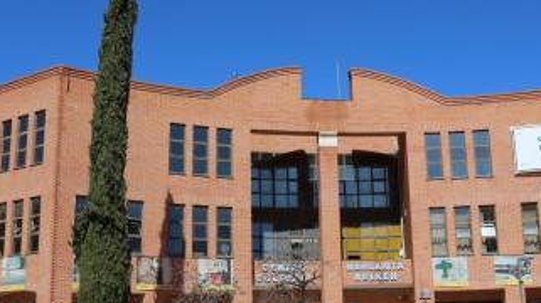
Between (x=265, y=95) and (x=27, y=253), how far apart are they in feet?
46.0

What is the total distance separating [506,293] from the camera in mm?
38697

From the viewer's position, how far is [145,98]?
125ft

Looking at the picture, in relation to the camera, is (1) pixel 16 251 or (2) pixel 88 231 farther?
(1) pixel 16 251

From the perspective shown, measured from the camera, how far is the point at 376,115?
41.2m

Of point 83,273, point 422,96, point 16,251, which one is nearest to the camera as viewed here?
point 83,273

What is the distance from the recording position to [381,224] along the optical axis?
43826 mm

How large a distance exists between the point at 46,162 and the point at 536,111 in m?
24.4

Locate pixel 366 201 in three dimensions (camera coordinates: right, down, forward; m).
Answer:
(5.38, 2.79, 44.31)

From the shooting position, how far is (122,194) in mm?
30318

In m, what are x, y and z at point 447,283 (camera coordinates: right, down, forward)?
(8.80, 6.58, 39.16)

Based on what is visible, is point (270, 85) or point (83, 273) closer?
point (83, 273)

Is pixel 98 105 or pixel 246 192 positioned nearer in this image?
pixel 98 105

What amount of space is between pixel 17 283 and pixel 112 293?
754cm

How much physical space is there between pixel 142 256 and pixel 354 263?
35.6 ft

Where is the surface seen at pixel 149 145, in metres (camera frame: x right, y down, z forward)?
(-5.69, -0.27, 37.51)

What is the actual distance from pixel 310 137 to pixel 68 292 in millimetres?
15680

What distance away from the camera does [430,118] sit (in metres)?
41.3

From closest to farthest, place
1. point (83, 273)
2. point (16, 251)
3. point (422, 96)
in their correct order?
point (83, 273), point (16, 251), point (422, 96)

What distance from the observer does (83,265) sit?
29534 mm

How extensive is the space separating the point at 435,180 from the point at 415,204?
5.55ft

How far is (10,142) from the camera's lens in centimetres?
3700

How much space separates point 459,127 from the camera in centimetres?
4108
